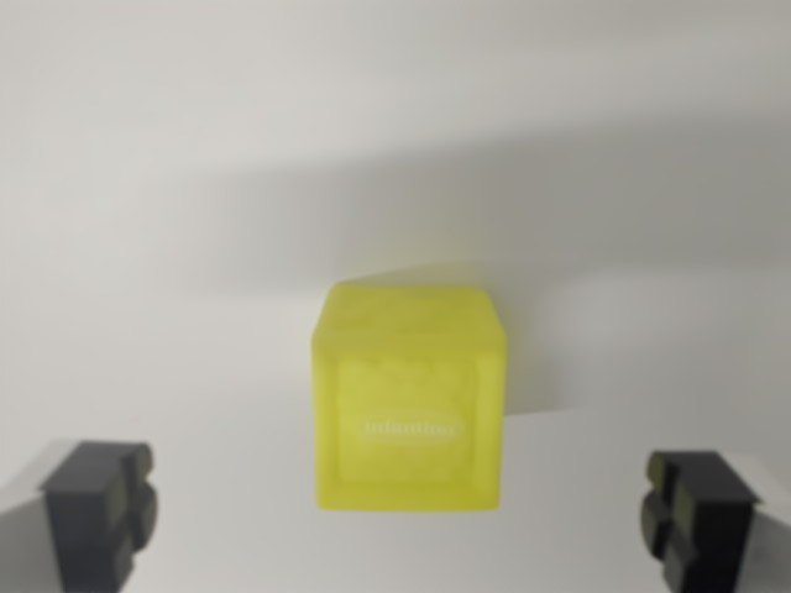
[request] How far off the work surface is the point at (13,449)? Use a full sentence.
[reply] Relative to the work surface, the height of the point at (13,449) is 0 mm.
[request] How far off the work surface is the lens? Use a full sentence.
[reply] The lens's height over the work surface is 212 mm.
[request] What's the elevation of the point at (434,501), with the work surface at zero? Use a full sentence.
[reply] The point at (434,501) is 52 mm above the work surface.
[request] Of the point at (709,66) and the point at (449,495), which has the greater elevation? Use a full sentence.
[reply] The one that's higher is the point at (449,495).
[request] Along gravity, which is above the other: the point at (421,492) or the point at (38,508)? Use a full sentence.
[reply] Of the point at (421,492) and the point at (38,508), the point at (38,508) is higher.
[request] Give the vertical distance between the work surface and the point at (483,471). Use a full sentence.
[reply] Measured up from the work surface, the point at (483,471) is at 52 mm.
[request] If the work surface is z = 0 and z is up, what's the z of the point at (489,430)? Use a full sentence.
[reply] Measured up from the work surface, the point at (489,430) is at 51 mm.
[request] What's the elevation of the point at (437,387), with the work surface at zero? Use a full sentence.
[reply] The point at (437,387) is 50 mm above the work surface.
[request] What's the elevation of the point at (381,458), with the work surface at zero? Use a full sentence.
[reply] Measured up from the work surface, the point at (381,458) is at 51 mm.
